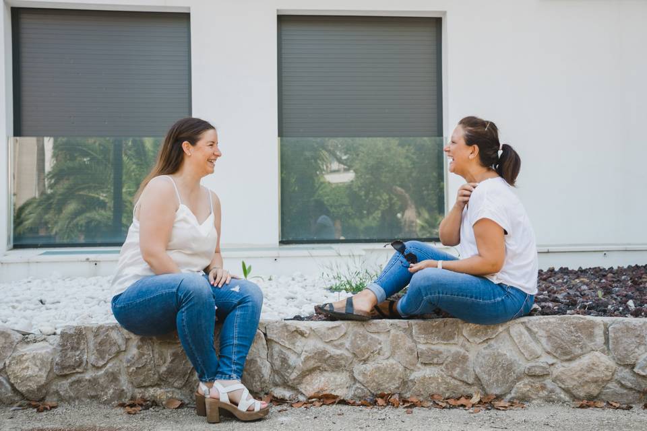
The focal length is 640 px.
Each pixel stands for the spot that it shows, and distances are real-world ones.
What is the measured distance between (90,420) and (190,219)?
1.10 metres

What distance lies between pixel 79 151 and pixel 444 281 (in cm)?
464

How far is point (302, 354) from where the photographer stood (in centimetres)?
341

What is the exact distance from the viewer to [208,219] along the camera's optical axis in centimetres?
335

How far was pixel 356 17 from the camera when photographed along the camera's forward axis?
6.77m

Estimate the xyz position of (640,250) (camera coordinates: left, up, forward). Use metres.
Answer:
(-3.28, -0.37, 6.57)

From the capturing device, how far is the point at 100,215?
6.54m

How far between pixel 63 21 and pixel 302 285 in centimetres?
377

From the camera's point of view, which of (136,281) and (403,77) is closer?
(136,281)

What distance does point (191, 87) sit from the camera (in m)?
6.61

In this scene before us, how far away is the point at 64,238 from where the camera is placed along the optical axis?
21.3ft

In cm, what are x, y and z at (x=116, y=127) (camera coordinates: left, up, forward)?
(214, 91, 657)

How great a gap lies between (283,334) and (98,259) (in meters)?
3.17

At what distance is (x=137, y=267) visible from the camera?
3141 mm

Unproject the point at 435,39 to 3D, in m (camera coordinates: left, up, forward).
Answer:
(-1.21, 1.89, 6.84)

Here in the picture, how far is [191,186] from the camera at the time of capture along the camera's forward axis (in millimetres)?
3346

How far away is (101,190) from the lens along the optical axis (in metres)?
6.54

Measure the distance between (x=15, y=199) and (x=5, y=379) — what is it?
11.7 ft

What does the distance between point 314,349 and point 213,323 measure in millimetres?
645

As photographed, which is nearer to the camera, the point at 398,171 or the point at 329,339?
the point at 329,339

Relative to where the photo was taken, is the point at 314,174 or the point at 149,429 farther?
the point at 314,174
